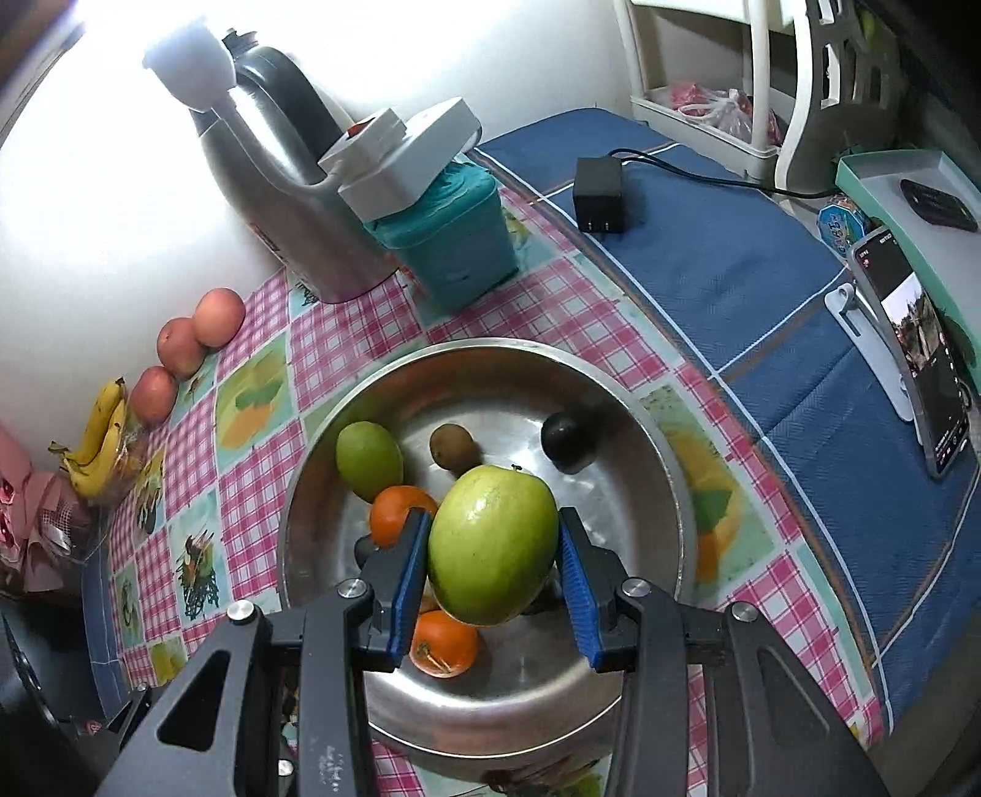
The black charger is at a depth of 0.229 m.
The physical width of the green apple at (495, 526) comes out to 0.035 m.
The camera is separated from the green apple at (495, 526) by 0.094 m.
